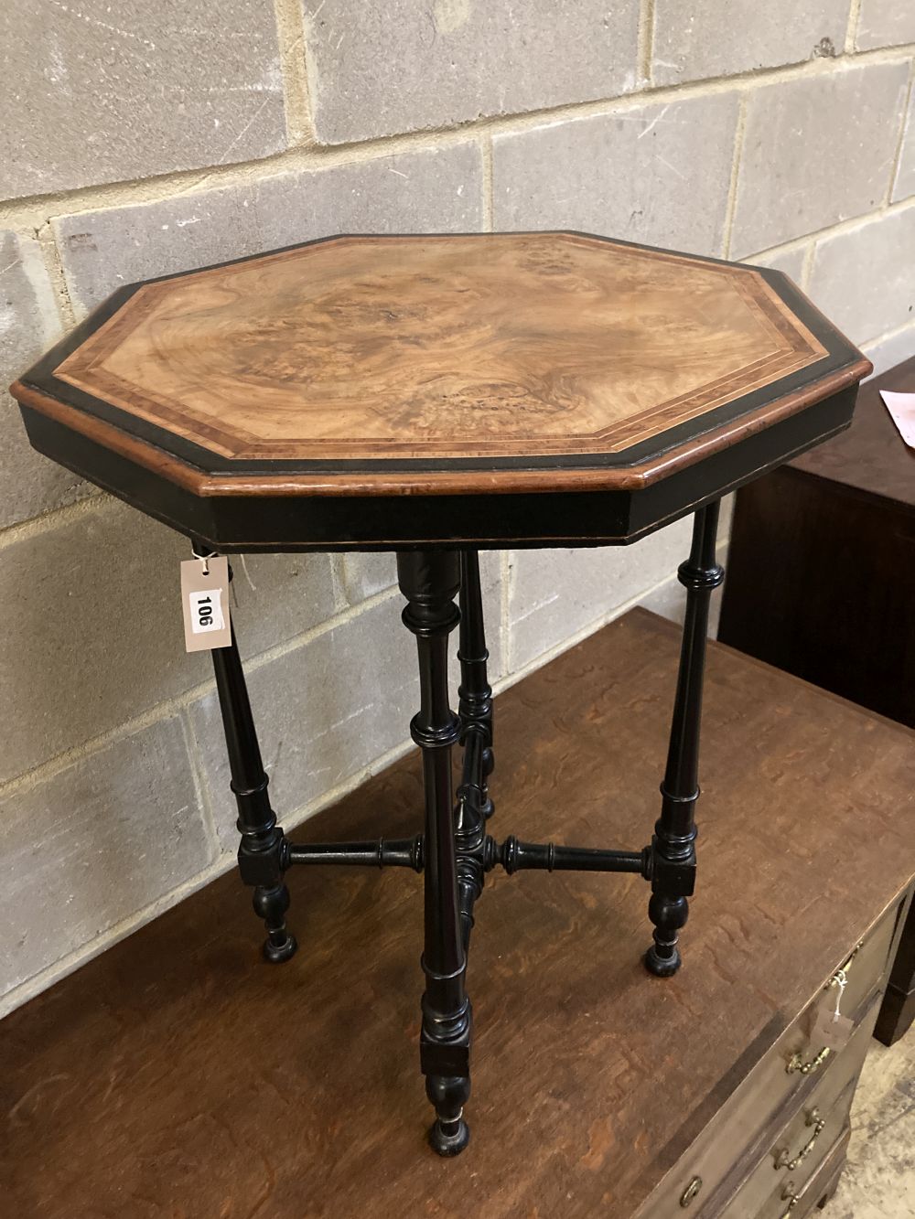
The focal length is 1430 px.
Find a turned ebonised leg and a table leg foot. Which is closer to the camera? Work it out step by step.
Turned ebonised leg: at (437, 844), depth ≈ 117.5 cm
Table leg foot: at (665, 934), depth ≈ 144.4 cm
Depths: 117.5 < 144.4
Answer: turned ebonised leg
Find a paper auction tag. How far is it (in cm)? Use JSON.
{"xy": [205, 604], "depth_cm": 113.3}
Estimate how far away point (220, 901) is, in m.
1.591
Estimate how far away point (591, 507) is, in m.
0.949
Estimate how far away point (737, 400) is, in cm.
101.9
